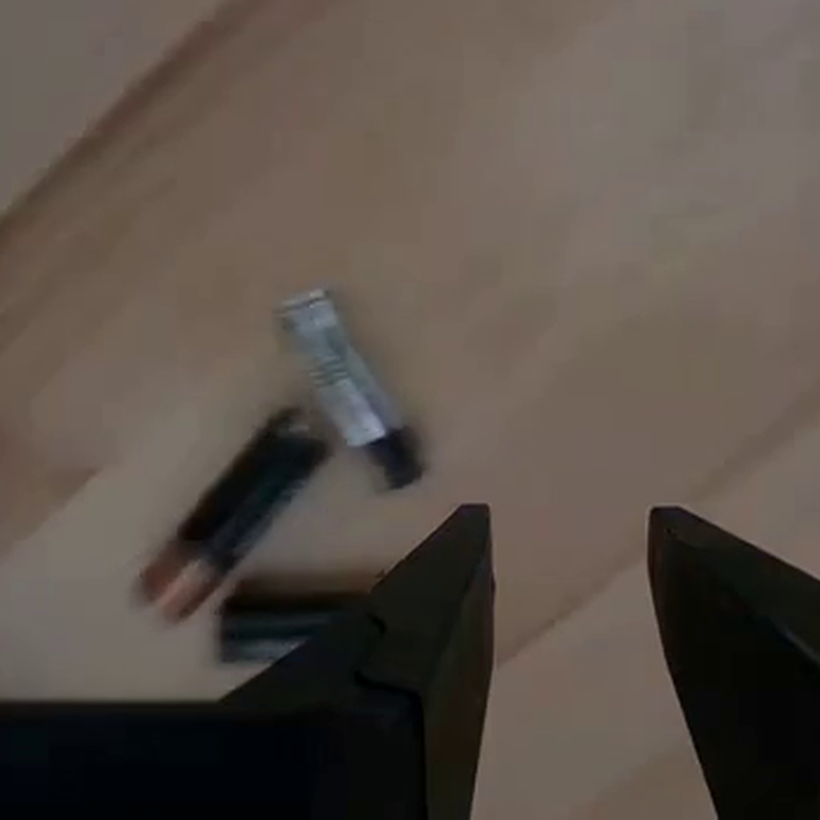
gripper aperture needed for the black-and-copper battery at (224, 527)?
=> Best guess: 0.6 inches.
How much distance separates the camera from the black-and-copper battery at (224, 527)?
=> Somewhere near 6.1 inches.
